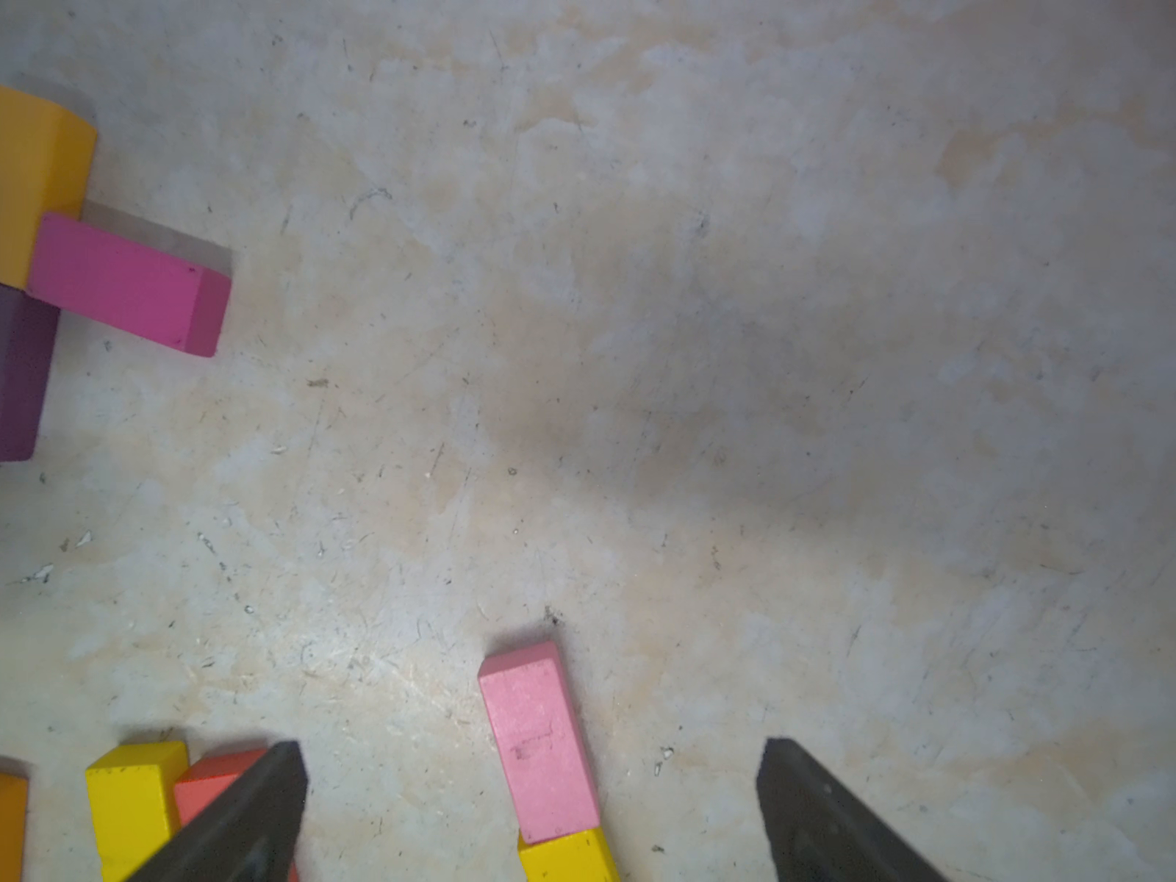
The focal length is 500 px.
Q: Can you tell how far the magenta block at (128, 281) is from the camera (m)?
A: Roughly 0.165 m
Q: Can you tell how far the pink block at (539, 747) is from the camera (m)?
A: Roughly 0.171 m
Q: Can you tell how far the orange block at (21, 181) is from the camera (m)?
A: Roughly 0.163 m
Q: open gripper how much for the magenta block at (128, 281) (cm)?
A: Roughly 2.7 cm
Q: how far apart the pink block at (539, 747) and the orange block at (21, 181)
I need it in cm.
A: Roughly 24.7 cm
